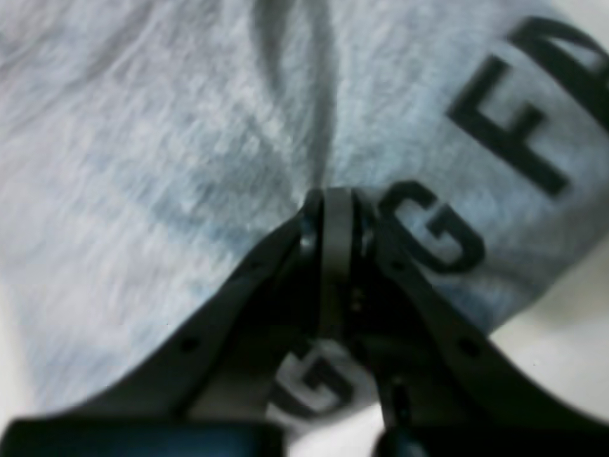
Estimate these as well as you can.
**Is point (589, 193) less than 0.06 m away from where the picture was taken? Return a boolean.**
false

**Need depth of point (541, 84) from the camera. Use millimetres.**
113 mm

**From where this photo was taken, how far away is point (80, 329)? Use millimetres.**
189 mm

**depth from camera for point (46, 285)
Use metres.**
0.195 m

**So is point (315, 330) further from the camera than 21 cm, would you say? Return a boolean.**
false

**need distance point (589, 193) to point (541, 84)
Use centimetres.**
4.1 cm

